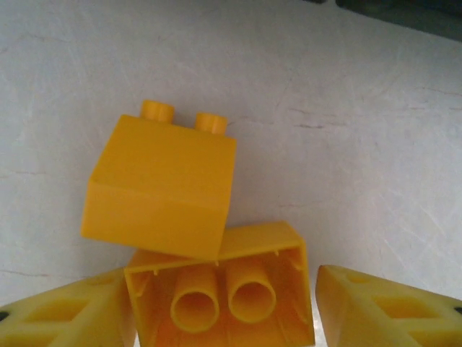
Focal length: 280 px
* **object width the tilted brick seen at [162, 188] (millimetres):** 31
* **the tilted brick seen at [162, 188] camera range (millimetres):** 63
